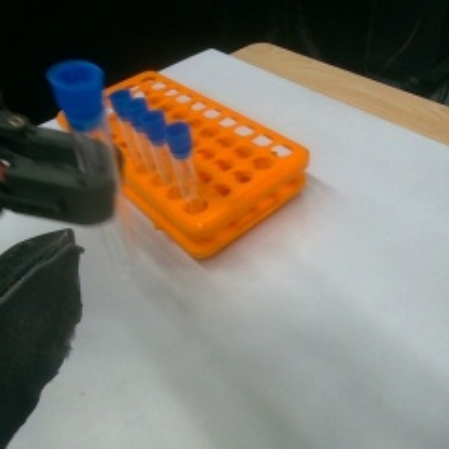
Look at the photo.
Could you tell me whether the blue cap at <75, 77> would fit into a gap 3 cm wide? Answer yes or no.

Yes.

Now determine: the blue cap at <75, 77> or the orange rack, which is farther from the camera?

The orange rack.

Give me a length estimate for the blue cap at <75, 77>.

About 2.3 cm.

